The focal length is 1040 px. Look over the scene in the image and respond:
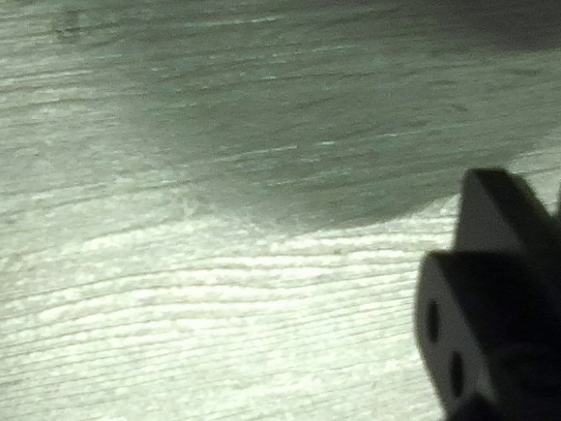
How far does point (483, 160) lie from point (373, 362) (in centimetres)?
7.4

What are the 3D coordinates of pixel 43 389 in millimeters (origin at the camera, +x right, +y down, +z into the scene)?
(-68, 51, 292)

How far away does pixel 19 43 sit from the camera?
252 mm

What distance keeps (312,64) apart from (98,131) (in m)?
0.064

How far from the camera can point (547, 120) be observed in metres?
0.344

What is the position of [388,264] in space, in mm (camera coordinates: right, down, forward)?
(33, 17, 336)

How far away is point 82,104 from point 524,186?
0.146 metres

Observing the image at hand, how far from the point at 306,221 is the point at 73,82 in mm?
87

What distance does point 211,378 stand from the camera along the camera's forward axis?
1.046ft

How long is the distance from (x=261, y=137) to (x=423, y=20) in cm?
5.8

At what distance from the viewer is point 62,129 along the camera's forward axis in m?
0.266

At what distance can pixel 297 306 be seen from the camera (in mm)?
325

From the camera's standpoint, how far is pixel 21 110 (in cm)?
25.9

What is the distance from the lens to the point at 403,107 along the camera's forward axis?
316mm

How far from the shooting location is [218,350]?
316 mm

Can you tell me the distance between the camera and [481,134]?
0.334 metres

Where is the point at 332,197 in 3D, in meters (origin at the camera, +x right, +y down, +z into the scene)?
(0.015, -0.004, 0.316)
